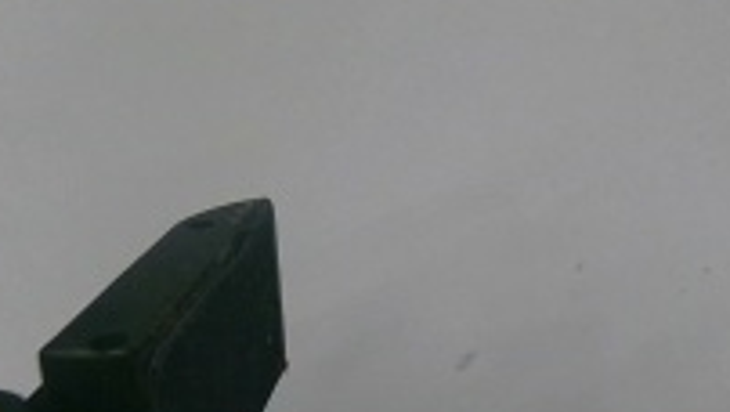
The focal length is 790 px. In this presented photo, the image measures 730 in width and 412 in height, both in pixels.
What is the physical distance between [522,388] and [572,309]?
0.02 meters

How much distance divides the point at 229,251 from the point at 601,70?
159 millimetres

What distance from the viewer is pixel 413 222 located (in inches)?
7.16

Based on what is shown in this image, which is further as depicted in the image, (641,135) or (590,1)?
(590,1)

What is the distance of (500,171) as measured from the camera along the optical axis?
192mm

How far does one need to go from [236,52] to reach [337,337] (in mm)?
96

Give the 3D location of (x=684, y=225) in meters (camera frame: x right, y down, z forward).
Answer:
(0.077, 0.005, 0.180)

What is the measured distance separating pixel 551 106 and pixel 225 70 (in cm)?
8.8

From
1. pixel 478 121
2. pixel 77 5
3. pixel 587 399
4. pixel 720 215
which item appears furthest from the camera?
pixel 77 5

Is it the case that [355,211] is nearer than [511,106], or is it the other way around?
[355,211]

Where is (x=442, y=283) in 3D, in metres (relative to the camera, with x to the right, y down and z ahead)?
(0.017, 0.017, 0.171)

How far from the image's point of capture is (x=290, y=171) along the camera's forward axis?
0.19 m

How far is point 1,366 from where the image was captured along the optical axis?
16.1 cm

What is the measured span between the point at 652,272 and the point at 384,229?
0.203 ft

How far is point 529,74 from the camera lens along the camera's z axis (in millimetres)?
216

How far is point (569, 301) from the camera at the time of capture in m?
0.17

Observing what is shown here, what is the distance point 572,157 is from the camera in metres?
0.20

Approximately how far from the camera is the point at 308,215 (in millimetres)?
184

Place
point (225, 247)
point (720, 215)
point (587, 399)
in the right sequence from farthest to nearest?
point (720, 215) → point (587, 399) → point (225, 247)

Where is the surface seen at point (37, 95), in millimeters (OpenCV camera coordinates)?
(-81, -28, 210)

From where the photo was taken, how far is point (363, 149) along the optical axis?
0.20 meters

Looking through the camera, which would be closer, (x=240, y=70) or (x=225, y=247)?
(x=225, y=247)

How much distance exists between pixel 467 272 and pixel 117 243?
0.08m
